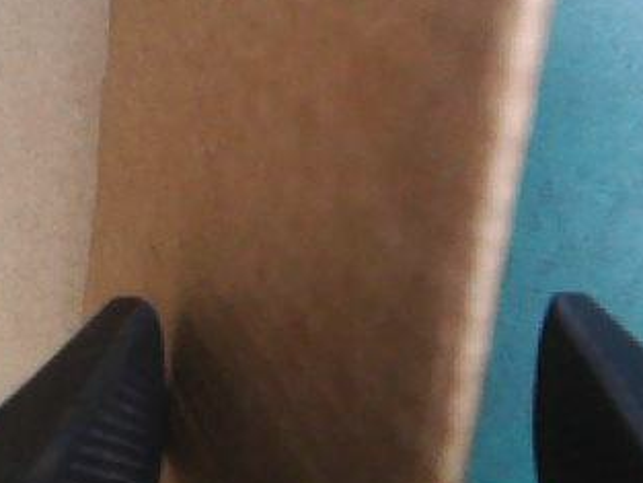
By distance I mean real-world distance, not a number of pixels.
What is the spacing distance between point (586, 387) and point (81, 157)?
4.37 inches

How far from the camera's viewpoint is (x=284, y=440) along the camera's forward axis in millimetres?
103

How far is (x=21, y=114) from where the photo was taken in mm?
182

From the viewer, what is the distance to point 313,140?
95 mm

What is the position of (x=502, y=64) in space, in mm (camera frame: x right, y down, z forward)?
(13, -12, 70)

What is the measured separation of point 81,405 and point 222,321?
26mm

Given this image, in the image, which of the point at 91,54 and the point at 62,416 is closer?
the point at 62,416

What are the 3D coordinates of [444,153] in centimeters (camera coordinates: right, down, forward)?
(0.9, -0.7, 7.5)

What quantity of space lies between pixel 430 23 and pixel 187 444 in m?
0.07

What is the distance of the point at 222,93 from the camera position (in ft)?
0.38

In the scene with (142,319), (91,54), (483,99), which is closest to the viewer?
(483,99)

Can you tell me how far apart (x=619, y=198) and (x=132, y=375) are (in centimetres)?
10.3

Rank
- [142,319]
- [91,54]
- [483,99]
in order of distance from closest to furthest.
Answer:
[483,99], [142,319], [91,54]

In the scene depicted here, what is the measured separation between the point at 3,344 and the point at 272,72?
11.7 cm

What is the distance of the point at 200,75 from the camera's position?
12.4 centimetres

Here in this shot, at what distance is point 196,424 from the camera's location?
0.415ft

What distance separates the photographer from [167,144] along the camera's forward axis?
0.451ft

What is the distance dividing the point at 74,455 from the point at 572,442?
50 millimetres

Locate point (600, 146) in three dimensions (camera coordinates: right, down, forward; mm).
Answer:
(48, -16, 175)

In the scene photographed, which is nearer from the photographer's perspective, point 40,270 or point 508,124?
point 508,124

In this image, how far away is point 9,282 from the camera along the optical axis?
0.637 ft

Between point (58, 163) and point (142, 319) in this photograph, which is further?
point (58, 163)

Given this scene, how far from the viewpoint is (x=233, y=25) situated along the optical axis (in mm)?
112
